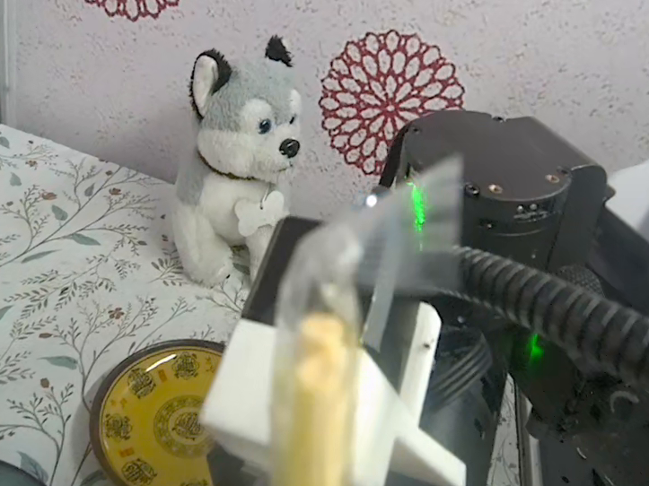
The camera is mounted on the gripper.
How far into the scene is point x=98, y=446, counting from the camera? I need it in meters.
0.450
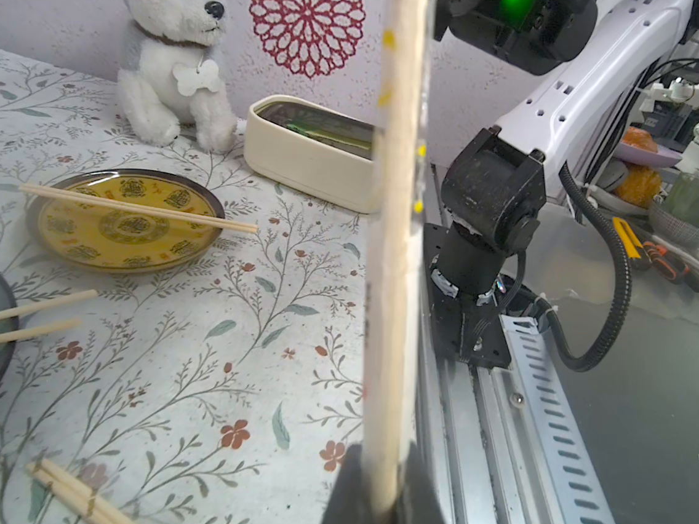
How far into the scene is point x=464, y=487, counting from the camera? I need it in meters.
0.276
